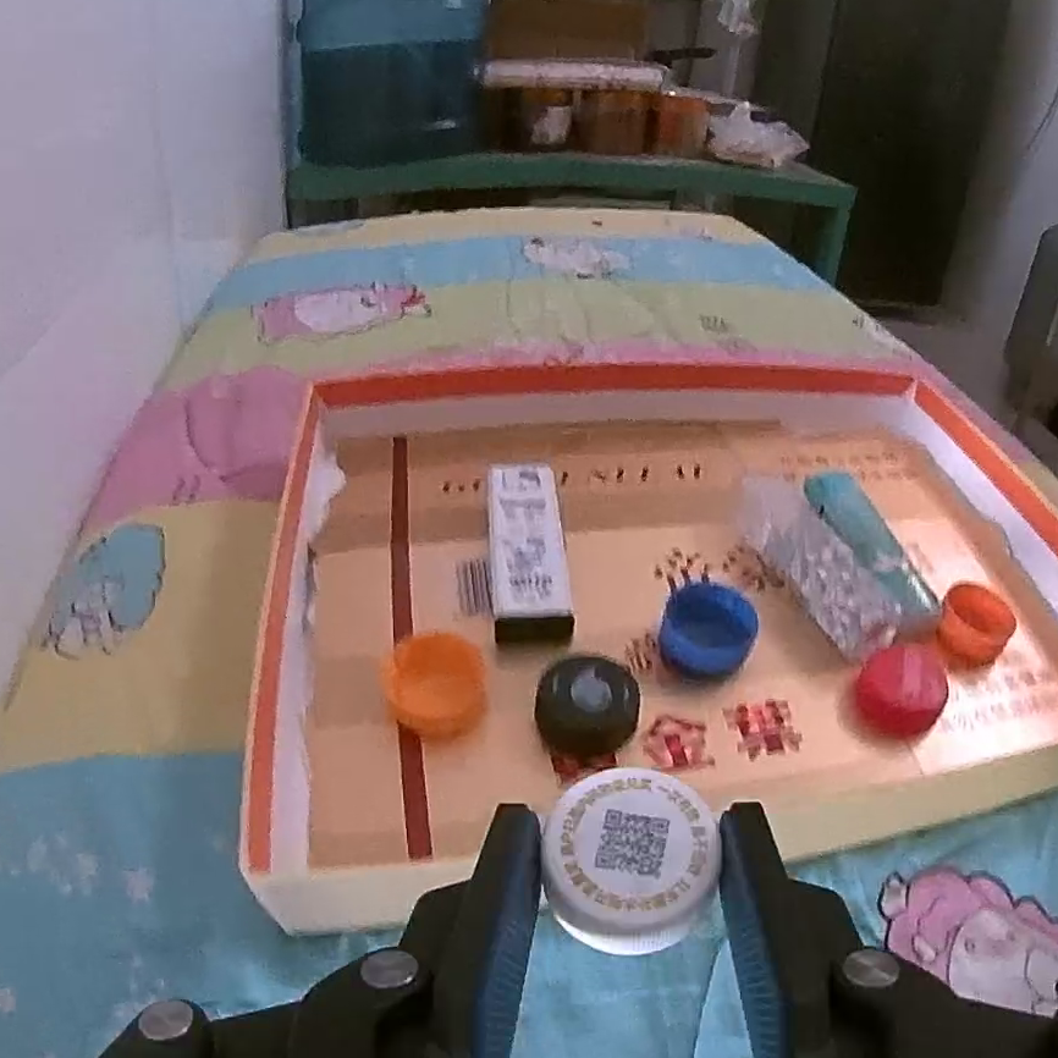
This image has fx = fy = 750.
**Between the white bottle cap at (629,864) and the orange cap at (434,681), which has the smaller pixel column number, counting from the image's left edge: the orange cap at (434,681) or the white bottle cap at (629,864)?**
the orange cap

**The teal box at (868,535) lands on which side, left or right, if the image is flipped side-to-side?**
left

**A list of the two items meant to run from right to left was accidentally written left to right. Which item heads that mistaken list, the blue cap at (707,632) or the orange cap at (434,681)?**
the orange cap

**Which vertical edge of the frame is the closest one to the blue cap at (707,632), left or right?**
right

**Viewed from the camera, which direction does the white bottle cap at (629,864) move if it trades places with the red cap at (903,688): right or left?**
right

